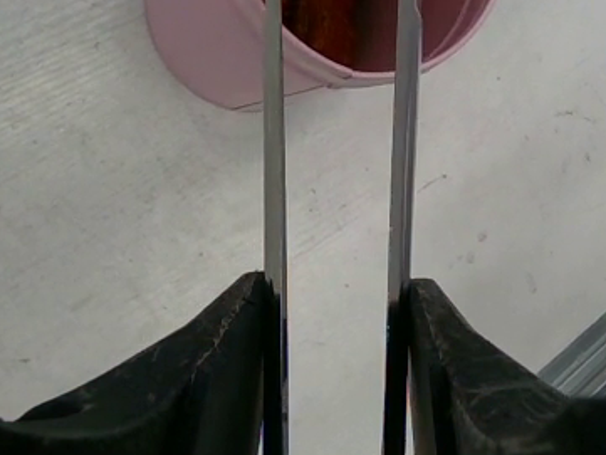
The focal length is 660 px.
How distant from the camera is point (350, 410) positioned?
1.285ft

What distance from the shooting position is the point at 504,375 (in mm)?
87

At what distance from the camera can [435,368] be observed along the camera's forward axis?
0.334 feet

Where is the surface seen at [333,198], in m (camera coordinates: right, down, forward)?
(0.018, -0.016, 0.376)

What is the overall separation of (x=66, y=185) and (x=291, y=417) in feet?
0.574

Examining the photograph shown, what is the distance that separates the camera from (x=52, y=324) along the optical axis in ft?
1.090

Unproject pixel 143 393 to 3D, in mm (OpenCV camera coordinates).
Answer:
(-20, 21, 85)

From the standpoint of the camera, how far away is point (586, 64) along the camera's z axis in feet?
1.407

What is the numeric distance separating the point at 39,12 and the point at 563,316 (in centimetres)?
36.5

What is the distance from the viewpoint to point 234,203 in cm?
35.7

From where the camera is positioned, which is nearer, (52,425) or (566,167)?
(52,425)

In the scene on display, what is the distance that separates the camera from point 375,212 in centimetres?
38.5

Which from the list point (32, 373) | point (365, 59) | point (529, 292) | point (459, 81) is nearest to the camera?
point (365, 59)

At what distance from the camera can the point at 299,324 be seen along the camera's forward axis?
1.232 feet

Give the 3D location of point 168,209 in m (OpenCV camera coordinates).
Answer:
(-0.068, -0.010, 0.345)

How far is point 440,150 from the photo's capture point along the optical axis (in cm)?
39.6

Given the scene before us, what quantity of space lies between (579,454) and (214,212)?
32.0 centimetres

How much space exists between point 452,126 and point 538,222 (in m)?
0.092

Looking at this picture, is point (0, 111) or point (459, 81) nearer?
point (0, 111)

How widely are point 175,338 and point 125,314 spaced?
246 millimetres

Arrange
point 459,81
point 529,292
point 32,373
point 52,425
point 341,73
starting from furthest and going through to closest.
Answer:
point 529,292 → point 459,81 → point 32,373 → point 341,73 → point 52,425

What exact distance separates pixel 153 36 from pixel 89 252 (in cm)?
11.1

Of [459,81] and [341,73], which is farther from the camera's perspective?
[459,81]
